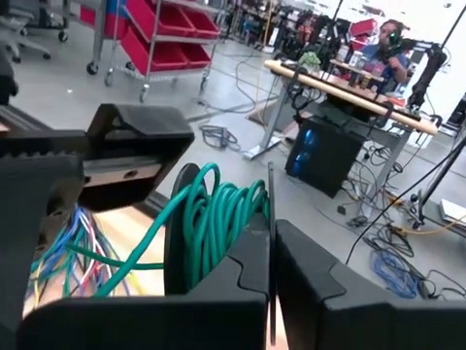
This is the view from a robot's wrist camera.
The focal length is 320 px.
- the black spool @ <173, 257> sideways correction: 3 cm to the left
